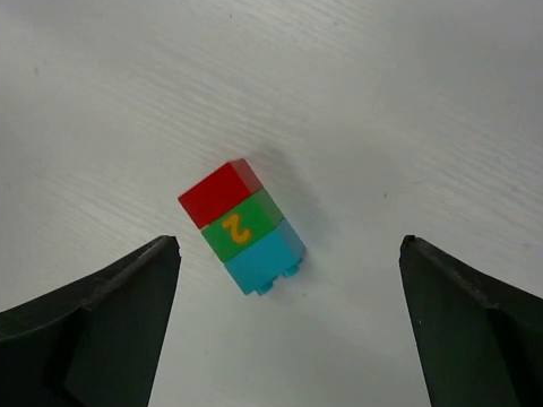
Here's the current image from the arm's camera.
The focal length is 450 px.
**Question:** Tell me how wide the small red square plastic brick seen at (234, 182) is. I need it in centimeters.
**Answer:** 1.9 cm.

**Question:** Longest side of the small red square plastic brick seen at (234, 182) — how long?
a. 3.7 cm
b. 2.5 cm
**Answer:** a

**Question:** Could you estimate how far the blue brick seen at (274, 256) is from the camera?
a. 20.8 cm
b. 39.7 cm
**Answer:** a

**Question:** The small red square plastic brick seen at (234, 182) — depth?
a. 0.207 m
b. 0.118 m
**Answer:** a

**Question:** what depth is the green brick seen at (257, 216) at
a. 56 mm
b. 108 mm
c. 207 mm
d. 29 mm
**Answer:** c

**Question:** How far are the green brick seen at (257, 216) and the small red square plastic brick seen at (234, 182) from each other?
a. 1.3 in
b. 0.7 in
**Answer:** b

